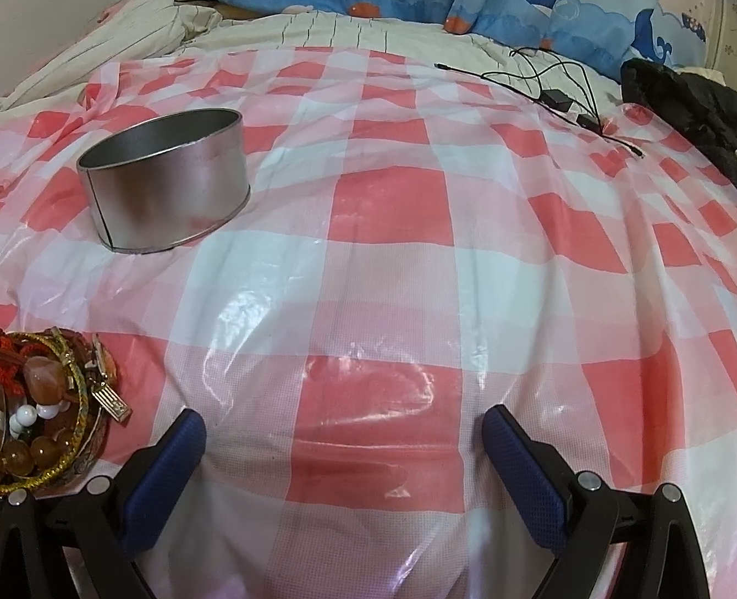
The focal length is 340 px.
| farther from lens, point (545, 484) or point (340, 268) | Point (340, 268). |
| estimated depth of point (147, 349) | 0.11 m. |
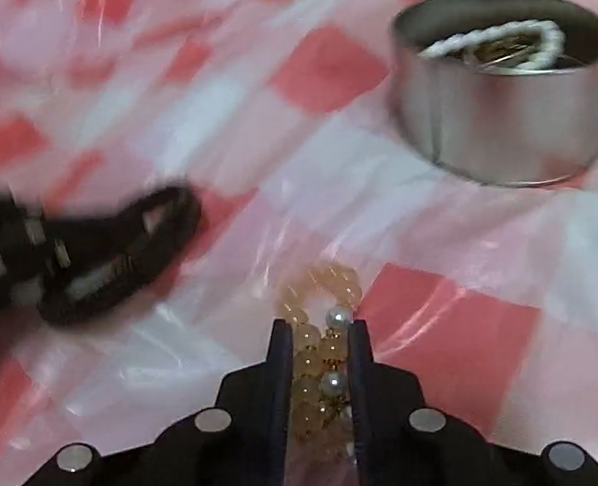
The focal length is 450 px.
| farther from lens, point (473, 155) or point (553, 352) | Point (473, 155). |
| estimated depth of point (245, 105) | 0.21 m. |
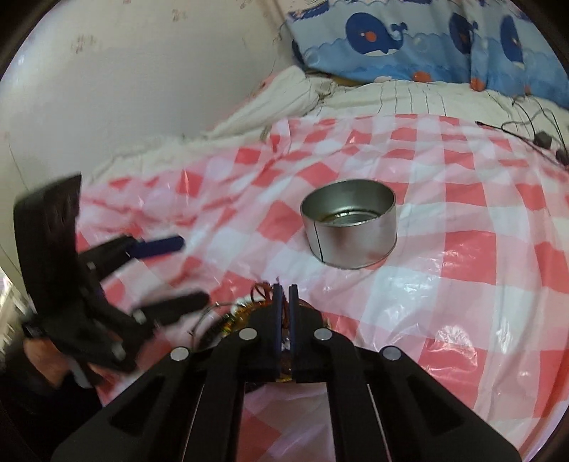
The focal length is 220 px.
| farther from lens, point (248, 182) or point (279, 56) | Point (279, 56). |
| estimated depth of point (129, 321) | 0.09 m. |
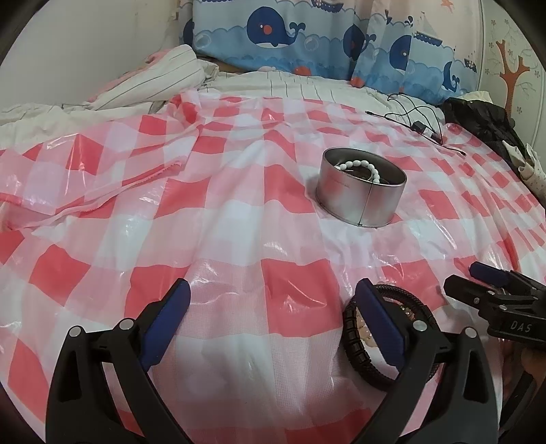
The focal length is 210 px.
| farther from lens, point (179, 86) or point (413, 109) | Point (413, 109). |
| estimated depth of point (325, 286) | 0.14 m. |
